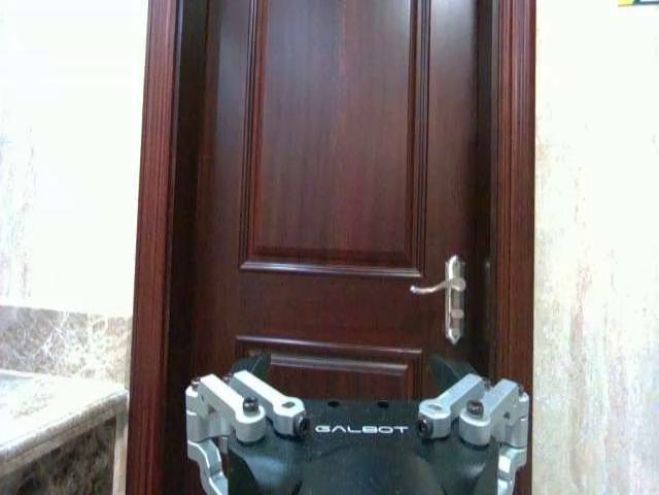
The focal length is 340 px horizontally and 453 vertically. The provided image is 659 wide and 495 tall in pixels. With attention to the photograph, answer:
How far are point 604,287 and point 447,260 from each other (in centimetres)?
29.3

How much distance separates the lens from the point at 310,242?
2.658 feet

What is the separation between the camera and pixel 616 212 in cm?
64.7

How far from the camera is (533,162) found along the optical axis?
653mm

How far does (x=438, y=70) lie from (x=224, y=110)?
1.737 feet

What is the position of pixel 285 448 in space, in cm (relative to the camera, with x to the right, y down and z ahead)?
(-2.0, 5.5, 12.3)

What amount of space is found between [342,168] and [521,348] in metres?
0.478

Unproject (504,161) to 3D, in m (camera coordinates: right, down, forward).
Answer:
(0.332, -0.133, 0.669)

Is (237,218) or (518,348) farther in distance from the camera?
(237,218)

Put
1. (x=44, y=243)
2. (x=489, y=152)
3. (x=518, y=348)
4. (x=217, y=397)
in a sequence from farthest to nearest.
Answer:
1. (x=44, y=243)
2. (x=489, y=152)
3. (x=518, y=348)
4. (x=217, y=397)

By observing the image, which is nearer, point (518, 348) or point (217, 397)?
point (217, 397)

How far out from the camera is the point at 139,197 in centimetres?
73.8

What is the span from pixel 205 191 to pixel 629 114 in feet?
3.036

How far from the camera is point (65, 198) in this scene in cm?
77.6

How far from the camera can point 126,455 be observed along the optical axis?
718 mm

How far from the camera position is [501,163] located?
2.204 ft

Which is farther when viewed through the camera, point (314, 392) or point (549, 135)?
point (314, 392)

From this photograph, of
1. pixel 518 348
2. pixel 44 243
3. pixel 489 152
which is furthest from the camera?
pixel 44 243

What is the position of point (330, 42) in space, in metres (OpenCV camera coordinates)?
(-0.021, -0.384, 0.825)

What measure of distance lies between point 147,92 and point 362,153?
50.6 centimetres

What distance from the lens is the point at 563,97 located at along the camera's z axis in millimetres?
670

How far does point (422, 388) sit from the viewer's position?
0.764m

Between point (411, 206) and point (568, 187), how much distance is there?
12.26 inches
